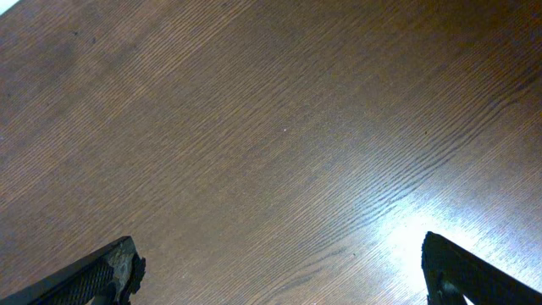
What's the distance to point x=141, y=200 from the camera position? approximately 29.3 cm
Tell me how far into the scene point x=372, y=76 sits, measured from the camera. approximately 30.4 cm
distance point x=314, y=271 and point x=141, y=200 approximately 20.6 cm
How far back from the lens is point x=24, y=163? approximately 28.3 cm
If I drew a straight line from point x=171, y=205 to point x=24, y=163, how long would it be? approximately 15.7 cm
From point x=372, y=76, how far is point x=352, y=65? approximately 2.5 cm
